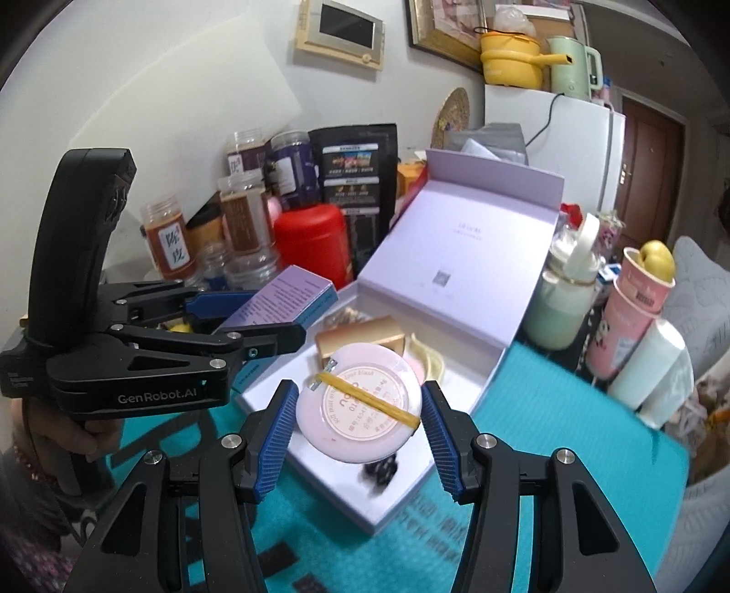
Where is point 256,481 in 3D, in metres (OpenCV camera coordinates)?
(-0.028, 0.046, 0.062)

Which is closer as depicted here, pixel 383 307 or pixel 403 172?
pixel 383 307

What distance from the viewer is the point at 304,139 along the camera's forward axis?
34.8 centimetres

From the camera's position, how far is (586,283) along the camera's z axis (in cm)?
26.5

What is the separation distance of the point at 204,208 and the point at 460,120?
0.628 metres

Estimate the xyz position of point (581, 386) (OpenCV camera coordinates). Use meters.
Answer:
(0.282, 0.096, 0.265)

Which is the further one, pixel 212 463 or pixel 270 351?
pixel 270 351

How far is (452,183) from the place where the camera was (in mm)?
403

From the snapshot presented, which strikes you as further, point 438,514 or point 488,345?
point 488,345

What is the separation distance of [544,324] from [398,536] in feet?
1.018

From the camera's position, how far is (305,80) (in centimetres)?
41.4

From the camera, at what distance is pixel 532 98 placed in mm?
575

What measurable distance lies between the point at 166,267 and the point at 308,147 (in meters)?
0.265

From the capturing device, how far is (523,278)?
291 millimetres

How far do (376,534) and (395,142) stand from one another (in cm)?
48.0

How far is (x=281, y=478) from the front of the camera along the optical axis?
230mm

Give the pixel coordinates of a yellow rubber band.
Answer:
(369, 396)

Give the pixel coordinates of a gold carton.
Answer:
[359,336]

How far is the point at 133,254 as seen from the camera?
0.355 meters
